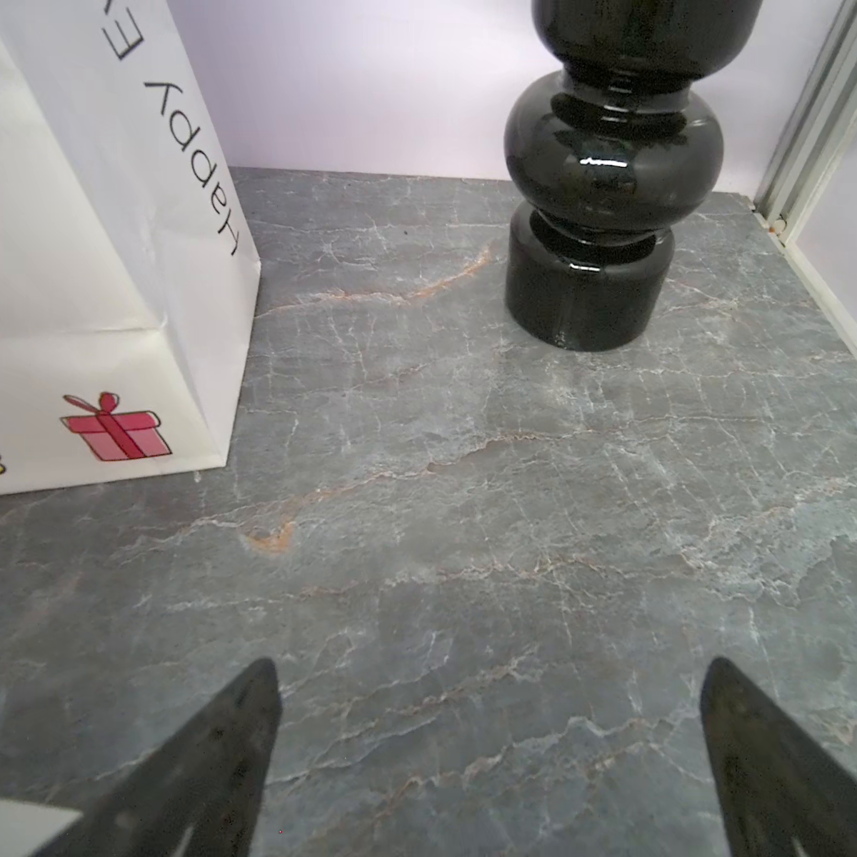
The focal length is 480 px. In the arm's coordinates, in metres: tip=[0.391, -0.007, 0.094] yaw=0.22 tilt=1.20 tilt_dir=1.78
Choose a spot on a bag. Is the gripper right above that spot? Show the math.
Bag: pixel (28, 287)
Going straight down, the gripper lands at: (481, 763)
Error right in the image: about -0.133 m
Error up in the image: about 0.089 m
Image right, in the arm's axes = (cos(yaw), sin(yaw)) = (cos(0.22), sin(0.22)) = (0.976, 0.218)
Image up, in the arm's axes = (-sin(yaw), cos(yaw)) = (-0.218, 0.976)
Move = error right * image right + error up * image up = -0.133 * (0.976, 0.218) + 0.089 * (-0.218, 0.976) = (-0.149, 0.058) m
Goal = tip + move = (0.391, -0.007) + (-0.149, 0.058) = (0.242, 0.051) m
Distance to move = sqrt((-0.149)^2 + 0.058^2) = 0.160 m
Lined up (within 0.02 m)? 0.160 >= 0.02, so no
